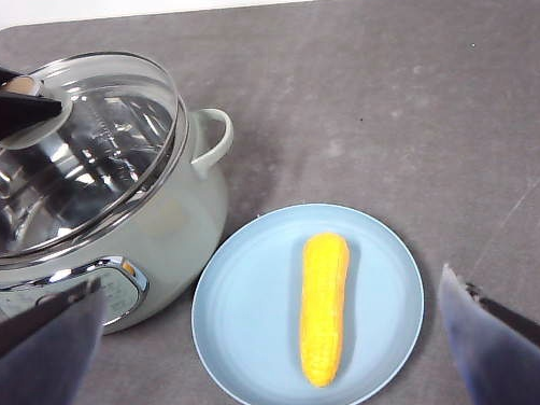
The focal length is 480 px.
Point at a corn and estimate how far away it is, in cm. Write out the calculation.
Location: (326, 251)
Opposite edges: (319, 386), (327, 233)
Size in the image = sqrt((327 - 319)^2 + (386 - 233)^2) = 153 px
True size: about 12.9 cm
Distance = focal length * true size / size in the image = 480 * 12.9 / 153 = 40.5 cm
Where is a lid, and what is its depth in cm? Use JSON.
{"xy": [42, 187], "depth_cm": 51.0}
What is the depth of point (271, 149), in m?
0.585
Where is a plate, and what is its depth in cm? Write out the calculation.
Location: (247, 299)
Opposite edges: (193, 310), (422, 310)
Size in the image = 422 - 193 = 229 px
True size: about 19.7 cm
Distance = focal length * true size / size in the image = 480 * 19.7 / 229 = 41.3 cm
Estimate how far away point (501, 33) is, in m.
0.625
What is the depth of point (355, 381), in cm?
38.0
